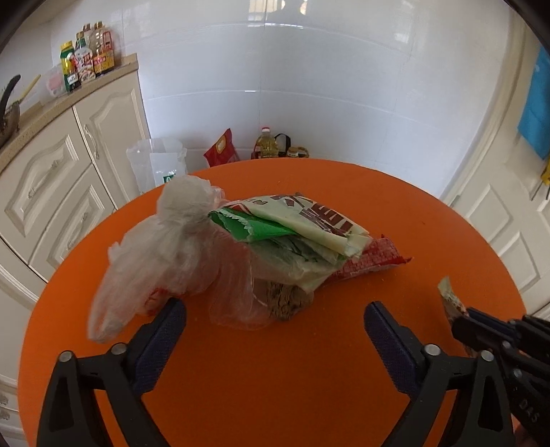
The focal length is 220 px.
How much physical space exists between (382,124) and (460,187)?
0.580m

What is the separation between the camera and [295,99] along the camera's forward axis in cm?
83.0

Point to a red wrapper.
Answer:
[374, 257]

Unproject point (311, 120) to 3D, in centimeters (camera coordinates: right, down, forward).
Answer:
(15.8, -44.8, 90.2)

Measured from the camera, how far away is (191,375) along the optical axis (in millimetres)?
111

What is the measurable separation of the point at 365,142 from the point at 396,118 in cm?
20.3

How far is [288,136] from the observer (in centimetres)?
95.9

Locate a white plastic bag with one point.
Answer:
[159,161]

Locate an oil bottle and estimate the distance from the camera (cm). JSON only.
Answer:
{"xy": [267, 143], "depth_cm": 94.2}

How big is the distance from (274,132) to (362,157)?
461 mm

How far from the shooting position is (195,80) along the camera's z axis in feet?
2.380

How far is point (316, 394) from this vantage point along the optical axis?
11.0 cm

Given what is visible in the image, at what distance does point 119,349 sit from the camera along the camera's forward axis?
0.062m

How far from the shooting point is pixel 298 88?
79.1 centimetres

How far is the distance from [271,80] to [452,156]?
1101 millimetres

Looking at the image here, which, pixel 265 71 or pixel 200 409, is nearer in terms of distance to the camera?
pixel 200 409

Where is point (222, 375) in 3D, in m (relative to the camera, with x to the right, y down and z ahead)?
(-0.032, 0.093, 0.114)

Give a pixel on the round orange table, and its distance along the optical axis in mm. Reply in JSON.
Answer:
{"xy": [274, 383], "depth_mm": 114}

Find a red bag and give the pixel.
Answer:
[222, 150]

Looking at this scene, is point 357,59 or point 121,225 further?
point 357,59

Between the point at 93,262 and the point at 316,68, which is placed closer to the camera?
the point at 93,262

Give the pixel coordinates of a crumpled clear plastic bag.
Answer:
(166,254)

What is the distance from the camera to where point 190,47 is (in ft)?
2.032
